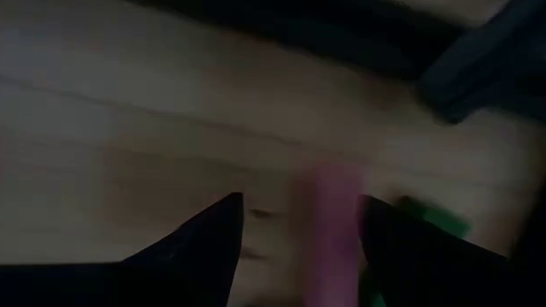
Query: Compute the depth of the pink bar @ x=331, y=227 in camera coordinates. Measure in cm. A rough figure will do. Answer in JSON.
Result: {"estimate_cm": 12}
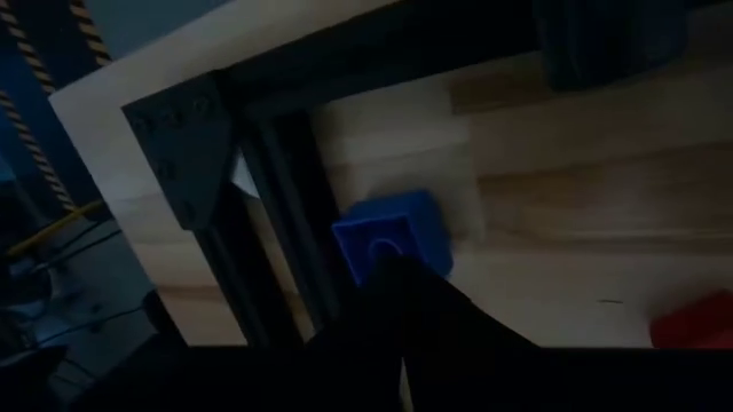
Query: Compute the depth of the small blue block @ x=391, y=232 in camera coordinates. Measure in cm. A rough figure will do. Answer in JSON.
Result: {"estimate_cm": 13}
